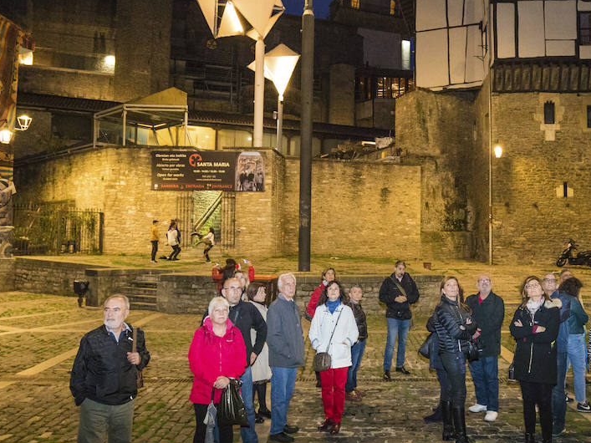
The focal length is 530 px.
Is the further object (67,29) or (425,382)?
(67,29)

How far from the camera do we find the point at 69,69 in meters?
36.6

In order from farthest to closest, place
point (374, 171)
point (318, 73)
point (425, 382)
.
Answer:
point (318, 73) > point (374, 171) > point (425, 382)

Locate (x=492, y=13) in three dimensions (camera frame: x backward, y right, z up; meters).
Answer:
(-22.38, 8.75, 9.21)

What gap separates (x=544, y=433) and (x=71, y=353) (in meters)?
7.99

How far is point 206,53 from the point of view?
41862 mm

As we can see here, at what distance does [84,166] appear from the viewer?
22.8 meters

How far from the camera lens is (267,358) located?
5706mm

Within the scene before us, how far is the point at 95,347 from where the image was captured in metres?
4.42

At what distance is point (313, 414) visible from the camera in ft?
21.6

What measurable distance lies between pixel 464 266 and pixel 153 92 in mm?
24281

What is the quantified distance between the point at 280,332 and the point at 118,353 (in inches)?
66.5

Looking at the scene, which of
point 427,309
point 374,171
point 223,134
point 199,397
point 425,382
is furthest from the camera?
point 223,134

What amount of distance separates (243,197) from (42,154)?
10.5 metres

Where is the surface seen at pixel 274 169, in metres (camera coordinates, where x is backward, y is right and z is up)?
(-20.76, -0.69, 2.02)

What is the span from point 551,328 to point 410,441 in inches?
76.0

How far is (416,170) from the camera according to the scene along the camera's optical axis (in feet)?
79.7

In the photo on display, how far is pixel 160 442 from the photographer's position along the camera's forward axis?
19.2 ft

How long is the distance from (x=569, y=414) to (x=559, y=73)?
19956 mm

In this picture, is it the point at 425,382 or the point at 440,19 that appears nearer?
the point at 425,382

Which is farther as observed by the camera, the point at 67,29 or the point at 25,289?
the point at 67,29

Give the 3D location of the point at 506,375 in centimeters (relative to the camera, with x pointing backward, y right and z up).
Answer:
(-802, 331, -241)

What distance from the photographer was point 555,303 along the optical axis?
505 centimetres
